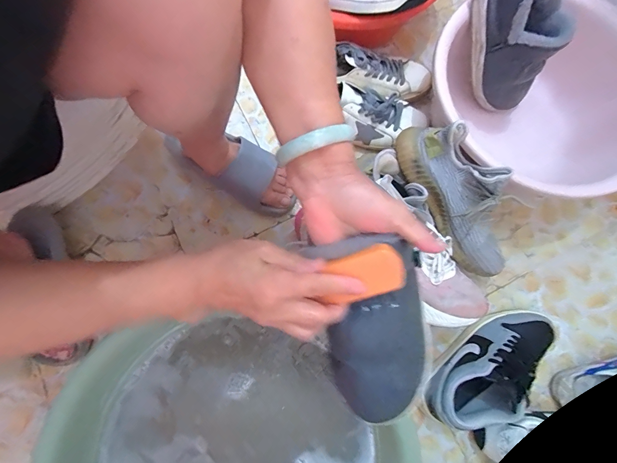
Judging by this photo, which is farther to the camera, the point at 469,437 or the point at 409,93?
the point at 409,93

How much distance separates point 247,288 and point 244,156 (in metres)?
0.36

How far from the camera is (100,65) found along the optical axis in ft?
0.64

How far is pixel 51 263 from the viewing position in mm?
253

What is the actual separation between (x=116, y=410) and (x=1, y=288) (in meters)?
0.29

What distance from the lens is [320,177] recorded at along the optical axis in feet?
0.89

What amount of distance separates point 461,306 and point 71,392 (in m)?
0.56

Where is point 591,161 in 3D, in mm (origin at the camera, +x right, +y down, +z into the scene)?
(509, -125, 553)

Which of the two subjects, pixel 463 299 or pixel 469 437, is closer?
pixel 463 299

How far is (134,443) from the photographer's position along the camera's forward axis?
431 millimetres

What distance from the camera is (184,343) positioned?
0.46 m

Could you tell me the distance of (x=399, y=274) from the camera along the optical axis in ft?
0.89

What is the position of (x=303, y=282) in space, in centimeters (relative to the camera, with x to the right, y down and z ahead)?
(-0.4, 4.4, 26.9)

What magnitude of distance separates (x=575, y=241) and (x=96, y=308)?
78.3 cm

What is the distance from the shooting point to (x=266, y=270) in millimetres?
270

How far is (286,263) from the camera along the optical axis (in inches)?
11.00

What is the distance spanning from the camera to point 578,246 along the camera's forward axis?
1.978 ft

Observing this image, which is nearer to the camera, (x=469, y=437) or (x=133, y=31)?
(x=133, y=31)

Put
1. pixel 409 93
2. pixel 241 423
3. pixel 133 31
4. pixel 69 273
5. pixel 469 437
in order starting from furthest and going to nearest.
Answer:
pixel 409 93
pixel 469 437
pixel 241 423
pixel 69 273
pixel 133 31

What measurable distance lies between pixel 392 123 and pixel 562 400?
22.38 inches

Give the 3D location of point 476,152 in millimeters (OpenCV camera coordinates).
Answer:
(257, -120, 471)

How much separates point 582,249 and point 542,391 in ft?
0.93

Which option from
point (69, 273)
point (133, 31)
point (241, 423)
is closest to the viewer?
point (133, 31)
